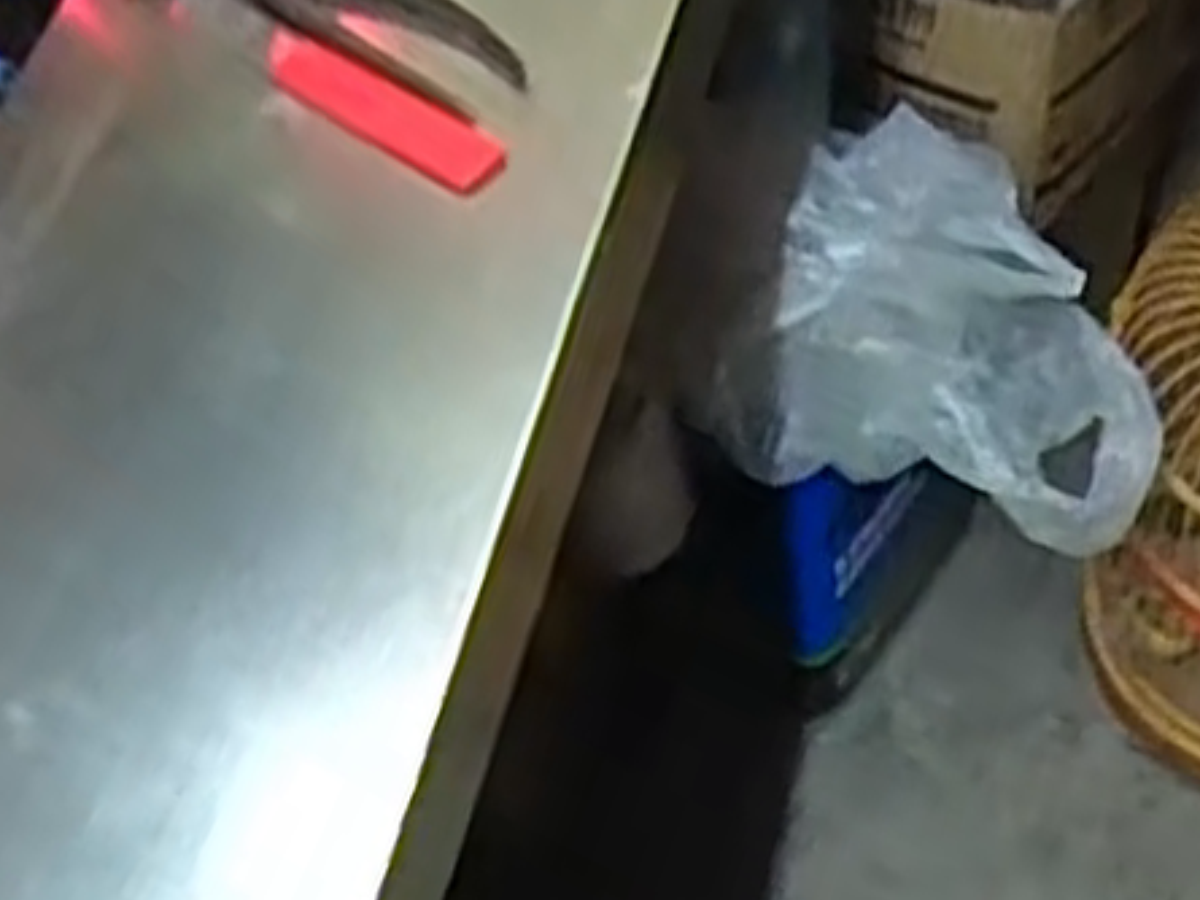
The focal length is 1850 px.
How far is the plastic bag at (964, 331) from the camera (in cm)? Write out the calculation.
Opposite edges: (758, 294), (1157, 470)
Physical span ≈ 23.4 cm
Span in the image = √((1157 − 758)² + (470 − 294)²) = 436 px
Depth = focal length × physical span / span in the image = 1850 × 23.4 / 436 = 99.3 cm
